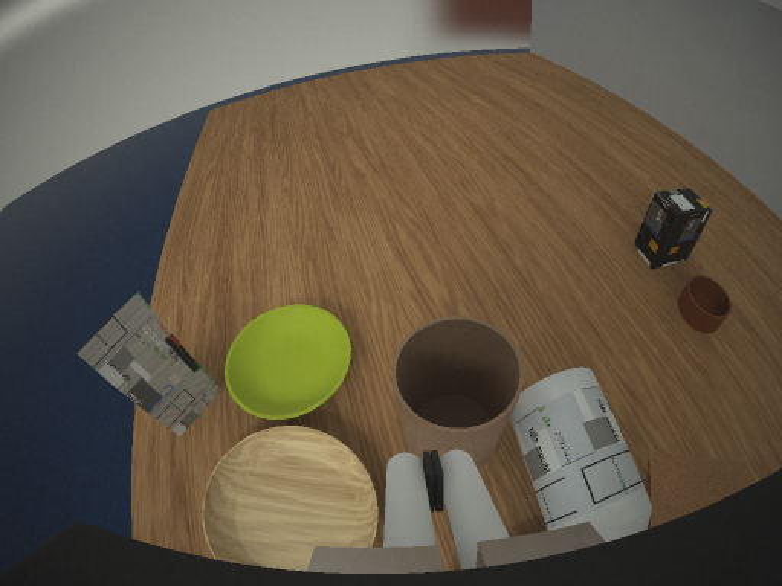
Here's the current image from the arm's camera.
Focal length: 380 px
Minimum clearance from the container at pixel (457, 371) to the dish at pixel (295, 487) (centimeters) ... 3
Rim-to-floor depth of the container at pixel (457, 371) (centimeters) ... 10
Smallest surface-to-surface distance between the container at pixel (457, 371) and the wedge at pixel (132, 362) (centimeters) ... 16
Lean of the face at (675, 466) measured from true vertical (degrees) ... 76
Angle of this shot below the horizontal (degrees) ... 49
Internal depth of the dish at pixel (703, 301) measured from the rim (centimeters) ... 2
